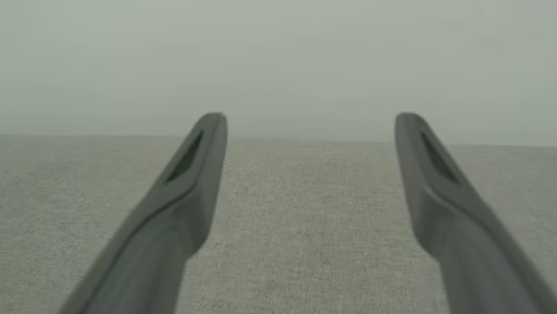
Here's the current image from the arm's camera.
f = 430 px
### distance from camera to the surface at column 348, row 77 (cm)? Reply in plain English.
The surface at column 348, row 77 lies at roughly 65.6 cm from the camera.

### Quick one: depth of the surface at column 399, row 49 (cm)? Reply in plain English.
The camera sees the surface at column 399, row 49 at a depth of 61.8 cm.

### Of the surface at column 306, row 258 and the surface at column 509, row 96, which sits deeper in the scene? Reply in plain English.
When the surface at column 306, row 258 and the surface at column 509, row 96 are compared by camera distance, the farther is the surface at column 509, row 96.

